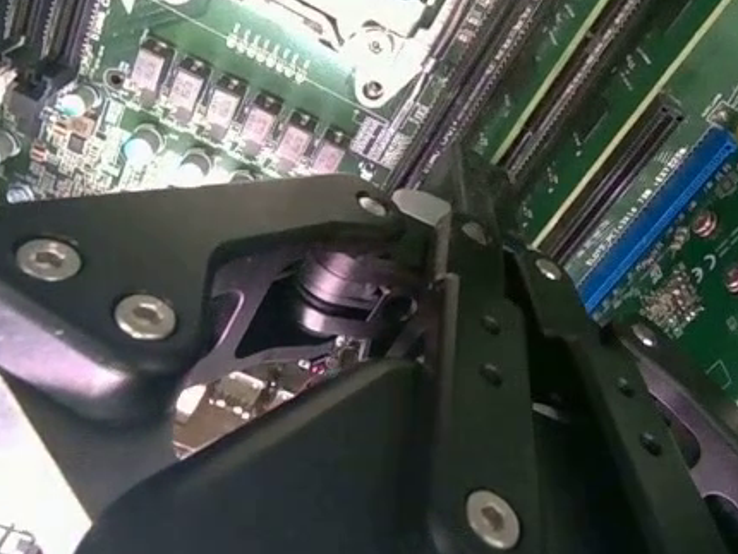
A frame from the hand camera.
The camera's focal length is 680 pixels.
Identify the one closer to the camera: the surface at (232, 472) or the surface at (400, 38). Use a full sentence. Answer: The nearer to the camera, of the surface at (232, 472) and the surface at (400, 38), is the surface at (232, 472).
What's the range from the camera to the surface at (287, 355)? No need to be exact. Use a full sentence. Answer: Looking through the camera, the surface at (287, 355) is about 109 mm away.
Which sits closer to the camera, the surface at (489, 182) or the surface at (483, 271), in this frame? Use a full sentence. Answer: Between the surface at (489, 182) and the surface at (483, 271), the one that comes first in depth is the surface at (483, 271).
What's the as-the-crow-flies distance from the surface at (93, 24) to the surface at (232, 472)? No need to be exact. Use a full sentence. Answer: The distance separating the surface at (93, 24) and the surface at (232, 472) is roughly 148 mm.
camera to the surface at (227, 256) distance pls
No need to be exact. Use a full sentence. Answer: From the lens, the surface at (227, 256) is about 91 mm away.
Work out how far the surface at (93, 24) is from the camera's viewpoint. No need to be exact. Use a full sentence. Answer: The surface at (93, 24) lies at roughly 174 mm from the camera.
What's the straight distance from the surface at (483, 271) over to the surface at (287, 355)? No need to be exact. Use a full sentence. Answer: As the crow flies, the surface at (483, 271) to the surface at (287, 355) is 35 mm.
